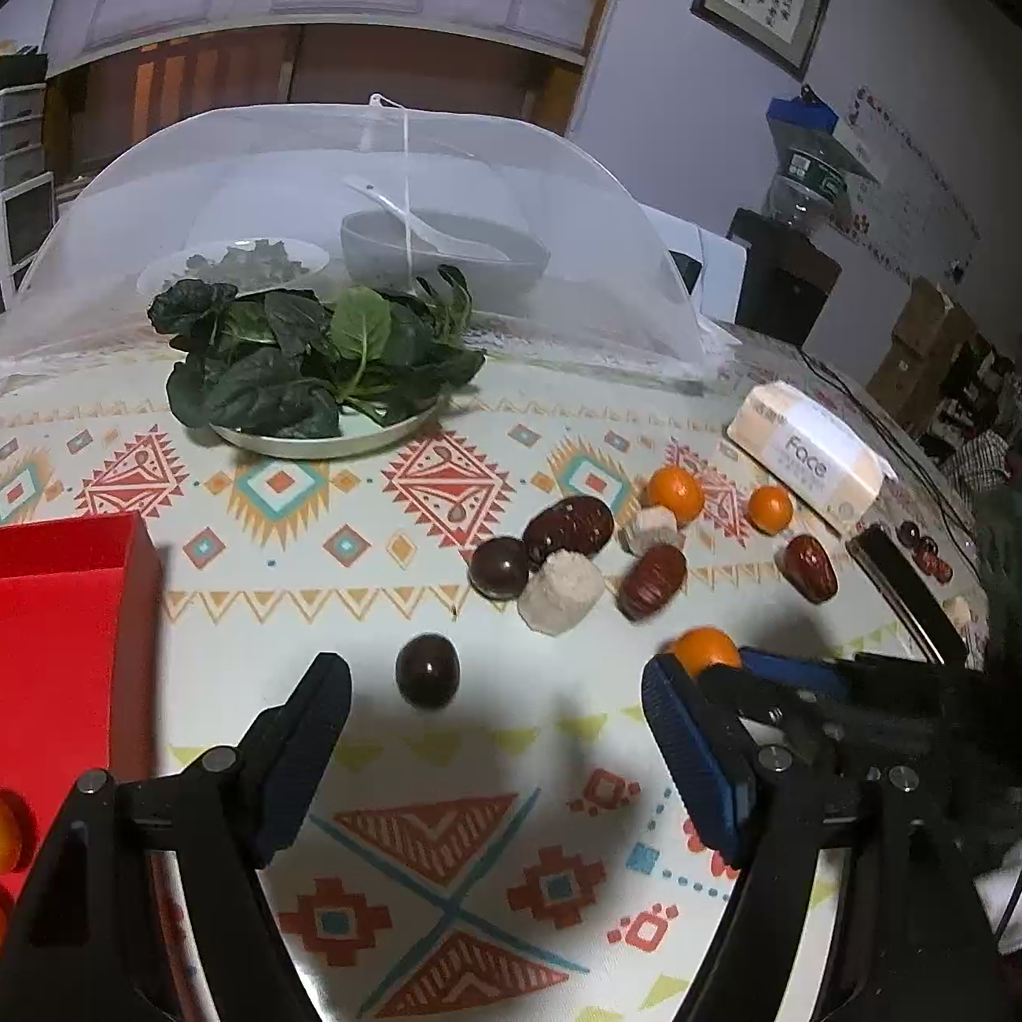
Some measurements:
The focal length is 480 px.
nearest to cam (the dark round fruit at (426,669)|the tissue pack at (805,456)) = The dark round fruit.
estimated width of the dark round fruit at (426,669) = 2.3 centimeters.
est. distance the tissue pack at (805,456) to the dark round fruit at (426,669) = 33.4 centimeters.
